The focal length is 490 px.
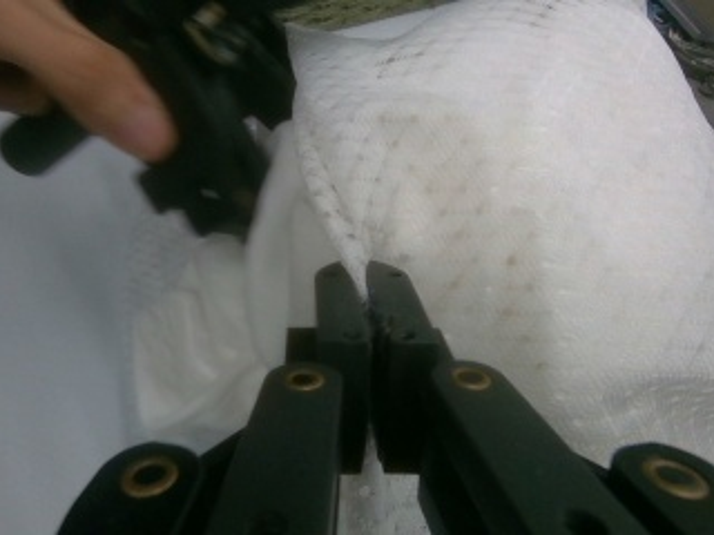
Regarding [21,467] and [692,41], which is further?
[692,41]

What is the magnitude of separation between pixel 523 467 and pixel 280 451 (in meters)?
0.027

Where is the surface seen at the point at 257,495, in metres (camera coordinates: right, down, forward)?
(-0.010, 0.024, 0.050)

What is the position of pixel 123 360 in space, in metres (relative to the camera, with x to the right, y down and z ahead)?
(-0.112, 0.044, 0.222)

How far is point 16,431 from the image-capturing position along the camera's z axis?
197mm

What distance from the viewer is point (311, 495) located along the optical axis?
50mm

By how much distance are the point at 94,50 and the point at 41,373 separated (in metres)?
0.153

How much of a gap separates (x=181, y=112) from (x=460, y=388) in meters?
0.124

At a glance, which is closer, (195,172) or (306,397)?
(306,397)

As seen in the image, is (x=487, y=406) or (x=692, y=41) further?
(x=692, y=41)

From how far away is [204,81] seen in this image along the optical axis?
0.149 metres

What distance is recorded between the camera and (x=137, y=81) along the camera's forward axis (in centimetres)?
13.7

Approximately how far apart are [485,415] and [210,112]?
0.126 m

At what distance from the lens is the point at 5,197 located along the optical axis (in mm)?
240

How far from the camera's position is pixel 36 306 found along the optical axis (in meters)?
0.221

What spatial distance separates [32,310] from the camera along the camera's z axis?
0.219m

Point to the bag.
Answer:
(532, 177)

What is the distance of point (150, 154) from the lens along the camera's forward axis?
0.483 ft

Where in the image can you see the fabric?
(431,192)
